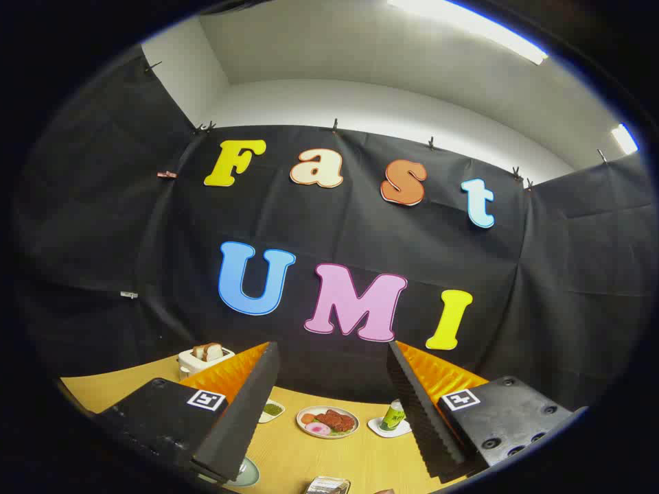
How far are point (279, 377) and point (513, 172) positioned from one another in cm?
172.1

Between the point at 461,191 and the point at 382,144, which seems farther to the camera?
the point at 382,144

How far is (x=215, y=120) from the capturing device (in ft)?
3.916

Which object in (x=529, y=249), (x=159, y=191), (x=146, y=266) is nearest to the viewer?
(x=529, y=249)

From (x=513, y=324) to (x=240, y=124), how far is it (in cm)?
195.3

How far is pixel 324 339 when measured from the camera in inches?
32.09

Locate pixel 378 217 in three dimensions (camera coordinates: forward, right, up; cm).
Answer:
(88.4, 19.6, 13.9)

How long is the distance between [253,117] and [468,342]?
1.826m

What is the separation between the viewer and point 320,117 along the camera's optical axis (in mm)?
1093

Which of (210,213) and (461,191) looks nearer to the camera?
(461,191)

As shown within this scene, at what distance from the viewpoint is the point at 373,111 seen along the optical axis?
107.4 centimetres

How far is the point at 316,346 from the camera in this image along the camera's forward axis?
0.813 m

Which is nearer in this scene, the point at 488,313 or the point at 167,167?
the point at 488,313

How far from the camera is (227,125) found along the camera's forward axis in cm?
116.3

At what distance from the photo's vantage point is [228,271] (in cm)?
91.7

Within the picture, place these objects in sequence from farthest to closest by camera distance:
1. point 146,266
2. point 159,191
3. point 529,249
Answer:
point 159,191, point 146,266, point 529,249

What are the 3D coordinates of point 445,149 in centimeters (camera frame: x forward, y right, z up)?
(92.5, 57.2, 56.9)

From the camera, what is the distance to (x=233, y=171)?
1.026m

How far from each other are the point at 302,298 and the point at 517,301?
959 mm

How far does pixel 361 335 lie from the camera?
2.623 feet

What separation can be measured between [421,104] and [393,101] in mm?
181

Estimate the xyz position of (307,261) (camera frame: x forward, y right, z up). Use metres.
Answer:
(0.883, -0.088, -0.063)

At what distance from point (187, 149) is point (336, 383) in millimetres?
1721
